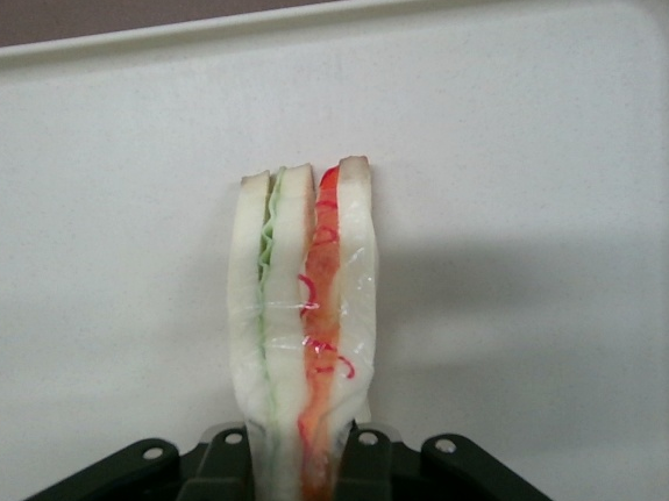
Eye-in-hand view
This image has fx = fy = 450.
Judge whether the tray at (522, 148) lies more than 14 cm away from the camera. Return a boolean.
True
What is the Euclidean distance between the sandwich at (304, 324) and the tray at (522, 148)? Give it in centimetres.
roughly 12.1 cm
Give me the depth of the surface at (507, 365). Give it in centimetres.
Somewhere near 19.8 cm.
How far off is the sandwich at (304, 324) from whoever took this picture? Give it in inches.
Maybe 5.3 in.
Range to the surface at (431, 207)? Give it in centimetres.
I'd say 19.0 cm.
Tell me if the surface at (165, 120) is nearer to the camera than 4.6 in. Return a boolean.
False
